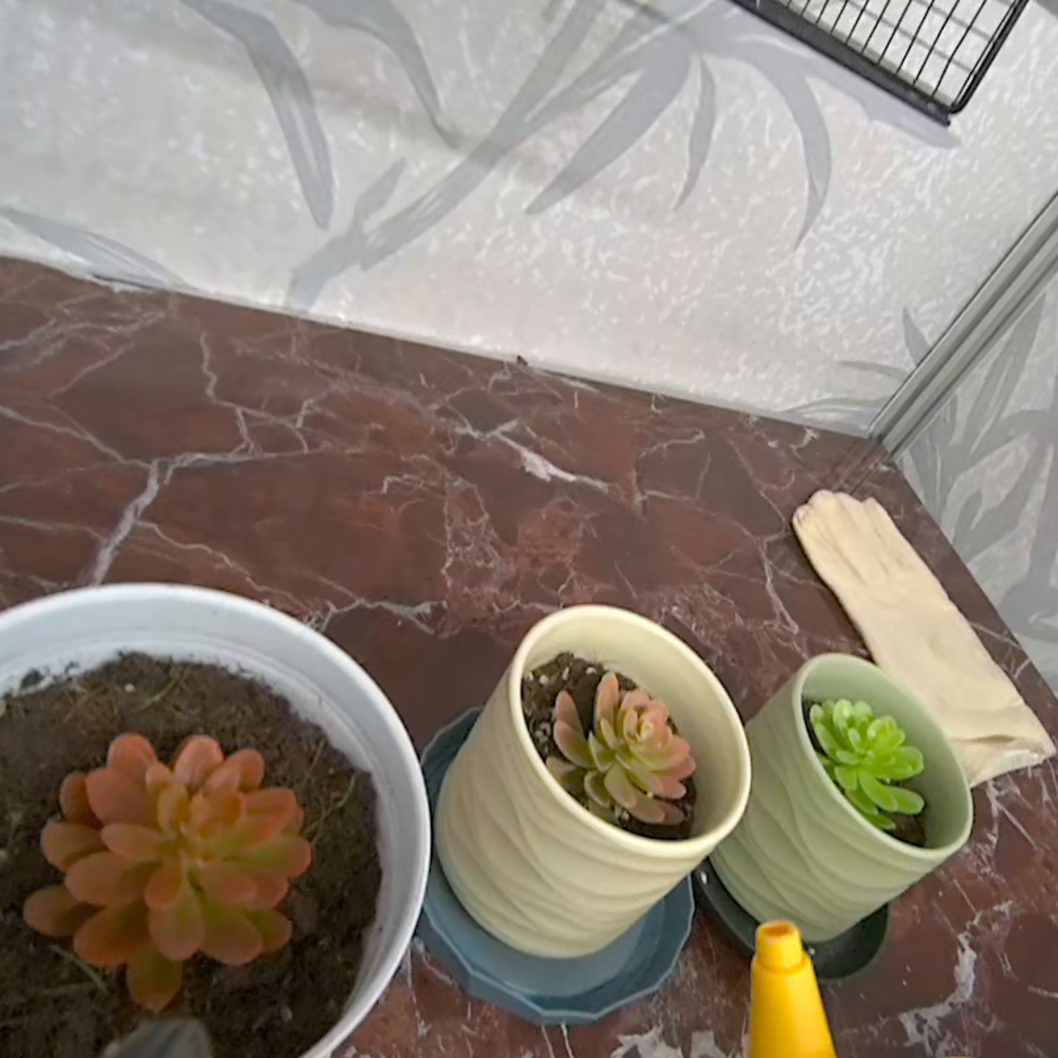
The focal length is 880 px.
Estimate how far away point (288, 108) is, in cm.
49.8
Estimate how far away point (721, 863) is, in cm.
42.3
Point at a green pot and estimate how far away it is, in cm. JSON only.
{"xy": [817, 869], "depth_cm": 38.8}
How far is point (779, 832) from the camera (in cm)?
39.4
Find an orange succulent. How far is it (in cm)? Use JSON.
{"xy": [177, 847], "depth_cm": 21.5}
